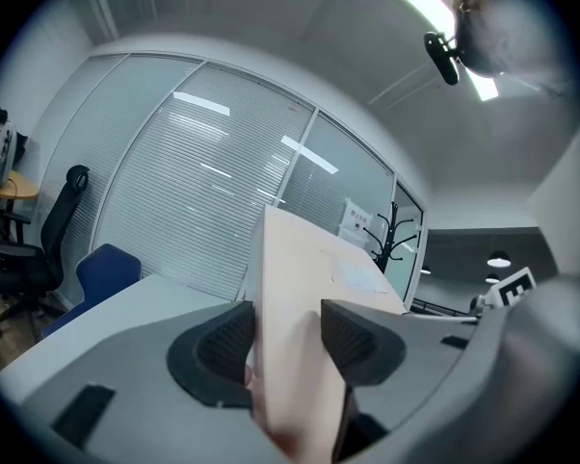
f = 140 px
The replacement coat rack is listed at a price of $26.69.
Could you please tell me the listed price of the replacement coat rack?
The replacement coat rack is listed at $26.69.
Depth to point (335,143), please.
108.9 cm
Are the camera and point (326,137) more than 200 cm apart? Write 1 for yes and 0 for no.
0
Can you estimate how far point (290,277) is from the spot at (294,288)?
0.9 cm
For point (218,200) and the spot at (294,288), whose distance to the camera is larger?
point (218,200)
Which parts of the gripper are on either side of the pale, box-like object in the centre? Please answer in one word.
Fingers
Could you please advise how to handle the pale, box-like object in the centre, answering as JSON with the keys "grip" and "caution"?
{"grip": "hold it by its two opposite flat sides with gentle, even pressure", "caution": "avoid squeezing hard enough to dent or crease it"}
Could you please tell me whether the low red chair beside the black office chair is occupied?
The low chair is actually blue rather than red, and nobody appears to be sitting in it.
